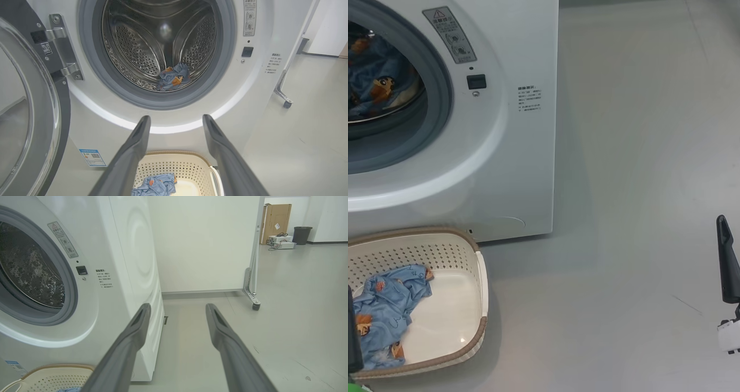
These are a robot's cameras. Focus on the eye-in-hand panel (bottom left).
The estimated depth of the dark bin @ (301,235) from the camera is 327 centimeters.
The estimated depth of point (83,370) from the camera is 48 centimeters.
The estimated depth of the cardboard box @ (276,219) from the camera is 355 centimeters.
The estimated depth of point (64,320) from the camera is 43 centimeters.
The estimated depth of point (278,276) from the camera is 147 centimeters.
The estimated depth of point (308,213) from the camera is 322 centimeters.
